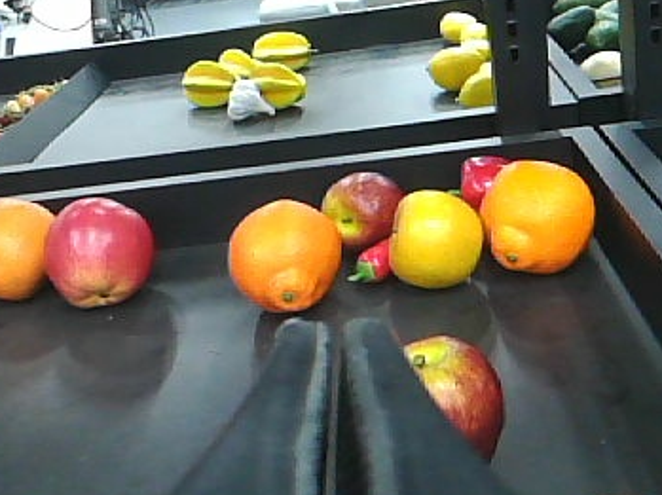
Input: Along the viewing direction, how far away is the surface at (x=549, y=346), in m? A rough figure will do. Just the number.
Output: 0.69
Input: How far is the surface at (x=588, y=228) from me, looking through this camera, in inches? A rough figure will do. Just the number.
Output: 30
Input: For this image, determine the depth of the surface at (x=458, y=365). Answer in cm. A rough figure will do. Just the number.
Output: 54
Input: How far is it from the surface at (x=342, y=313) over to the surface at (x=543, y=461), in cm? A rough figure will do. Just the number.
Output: 25
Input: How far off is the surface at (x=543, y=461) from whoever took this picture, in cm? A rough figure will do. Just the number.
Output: 57
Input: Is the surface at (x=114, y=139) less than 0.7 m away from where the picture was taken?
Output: No
